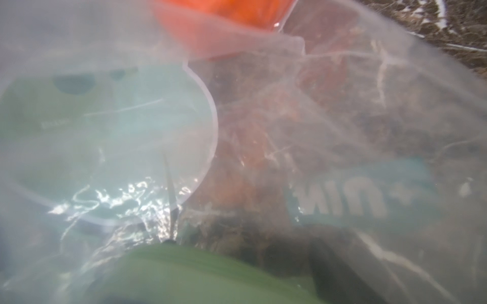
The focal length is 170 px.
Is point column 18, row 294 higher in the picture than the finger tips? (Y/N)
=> N.
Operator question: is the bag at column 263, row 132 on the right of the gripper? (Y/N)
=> Y.
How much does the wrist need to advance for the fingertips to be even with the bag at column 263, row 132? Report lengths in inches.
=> Roughly 2.9 in ahead of the tips.
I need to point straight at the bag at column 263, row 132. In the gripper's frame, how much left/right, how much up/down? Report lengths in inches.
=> Shift 0.6 in to the right and 1.5 in up.
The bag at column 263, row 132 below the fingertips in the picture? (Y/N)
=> N.
